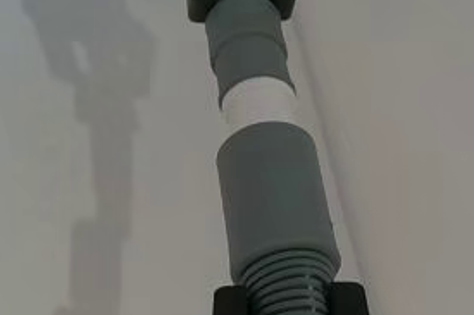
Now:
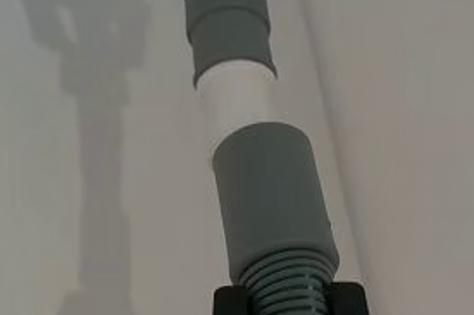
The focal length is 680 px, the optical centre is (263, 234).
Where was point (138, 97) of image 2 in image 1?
[148, 124]
